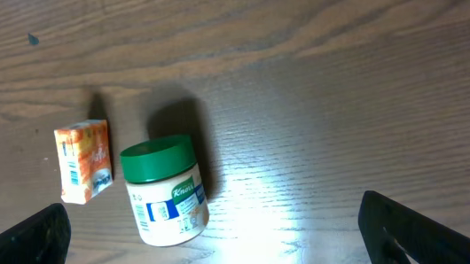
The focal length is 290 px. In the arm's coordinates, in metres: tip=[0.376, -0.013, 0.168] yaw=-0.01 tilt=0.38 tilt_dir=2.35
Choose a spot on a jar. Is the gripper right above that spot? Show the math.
Jar: pixel (159, 162)
Where the gripper would land: (260, 125)
Error right in the picture ≈ -0.073 m
Error up in the picture ≈ -0.024 m
Picture right, in the arm's axes = (cos(yaw), sin(yaw)) = (cos(-0.01), sin(-0.01)) = (1.000, -0.010)
Picture up, in the arm's axes = (-sin(yaw), cos(yaw)) = (0.010, 1.000)
Move = error right × picture right + error up × picture up = -0.073 × (1.000, -0.010) + (-0.024) × (0.010, 1.000) = (-0.073, -0.023) m
Goal = tip + move = (0.376, -0.013) + (-0.073, -0.023) = (0.303, -0.036) m
Distance to move = √((-0.073)² + (-0.023)²) = 0.077 m
Lined up (within 0.02 m)? 0.077 ≥ 0.02, so no
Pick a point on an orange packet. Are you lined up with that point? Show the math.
Orange packet: pixel (82, 139)
Where the gripper would land: (260, 125)
Error right in the picture ≈ -0.164 m
Error up in the picture ≈ -0.016 m
Picture right, in the arm's axes = (cos(yaw), sin(yaw)) = (cos(-0.01), sin(-0.01)) = (1.000, -0.010)
Picture up, in the arm's axes = (-sin(yaw), cos(yaw)) = (0.010, 1.000)
Move = error right × picture right + error up × picture up = -0.164 × (1.000, -0.010) + (-0.016) × (0.010, 1.000) = (-0.164, -0.014) m
Goal = tip + move = (0.376, -0.013) + (-0.164, -0.014) = (0.212, -0.027) m
Distance to move = √((-0.164)² + (-0.014)²) = 0.165 m
Lined up (within 0.02 m)? 0.165 ≥ 0.02, so no
